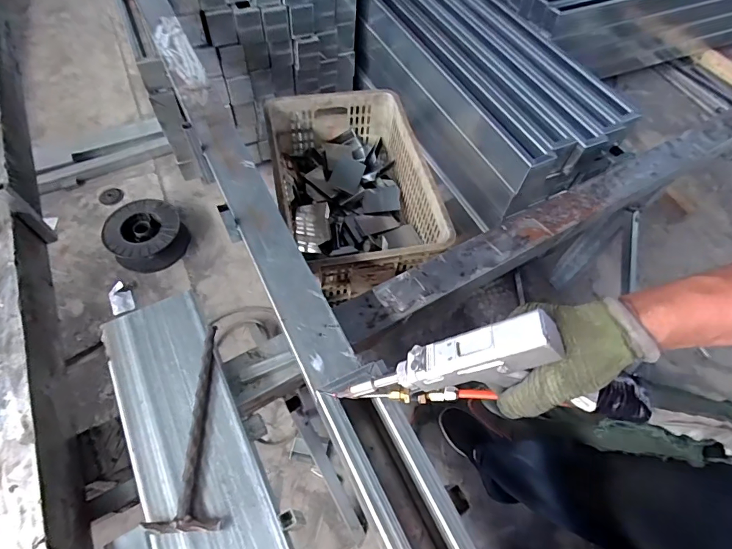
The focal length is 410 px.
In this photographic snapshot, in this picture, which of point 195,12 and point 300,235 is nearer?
point 300,235

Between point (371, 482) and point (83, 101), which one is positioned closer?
point (371, 482)

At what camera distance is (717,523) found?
0.456 m

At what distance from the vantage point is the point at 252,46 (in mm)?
1300

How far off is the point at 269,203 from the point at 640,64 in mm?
2444

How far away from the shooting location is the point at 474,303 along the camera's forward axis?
1.494m

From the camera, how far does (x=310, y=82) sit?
4.759ft

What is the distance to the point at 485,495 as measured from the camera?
1168mm

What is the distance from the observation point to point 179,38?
966 millimetres

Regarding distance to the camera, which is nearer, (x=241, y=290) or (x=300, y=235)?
(x=300, y=235)

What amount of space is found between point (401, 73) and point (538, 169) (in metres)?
0.612

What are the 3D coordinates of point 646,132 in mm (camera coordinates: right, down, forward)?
(1394, -704, 2032)

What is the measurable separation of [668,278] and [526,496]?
1237 mm

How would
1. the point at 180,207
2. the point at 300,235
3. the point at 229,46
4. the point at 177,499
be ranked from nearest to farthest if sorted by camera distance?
the point at 177,499
the point at 300,235
the point at 229,46
the point at 180,207

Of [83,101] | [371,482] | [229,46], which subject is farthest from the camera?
[83,101]

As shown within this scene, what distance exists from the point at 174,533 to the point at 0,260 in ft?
1.619

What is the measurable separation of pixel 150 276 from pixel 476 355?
1386mm

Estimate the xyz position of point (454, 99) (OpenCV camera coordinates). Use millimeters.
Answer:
(245, -487, 1137)

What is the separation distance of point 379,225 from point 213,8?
0.793m

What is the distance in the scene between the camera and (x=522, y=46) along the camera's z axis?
117.5 cm

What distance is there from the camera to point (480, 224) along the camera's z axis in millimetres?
1249

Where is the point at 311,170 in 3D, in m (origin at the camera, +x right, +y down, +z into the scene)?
(-0.152, -0.289, 1.139)

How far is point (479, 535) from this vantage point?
1126mm
